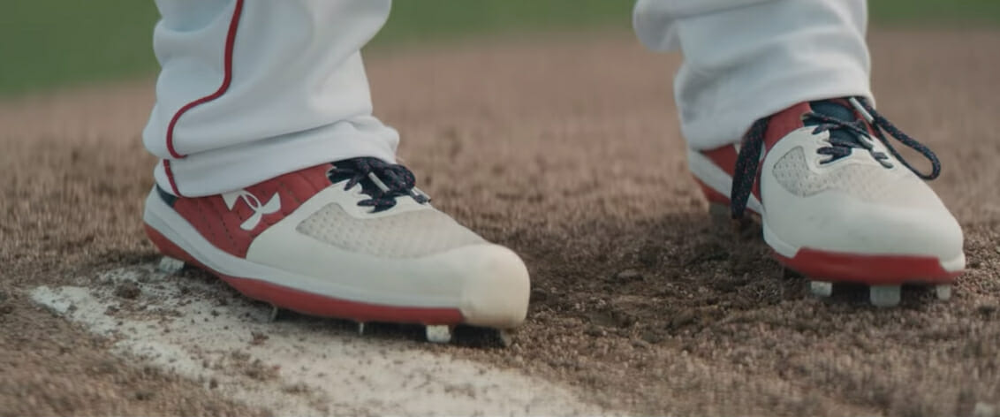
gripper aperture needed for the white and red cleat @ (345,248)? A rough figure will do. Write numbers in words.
Twelve centimetres

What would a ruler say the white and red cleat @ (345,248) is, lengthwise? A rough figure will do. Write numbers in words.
Twenty-nine centimetres

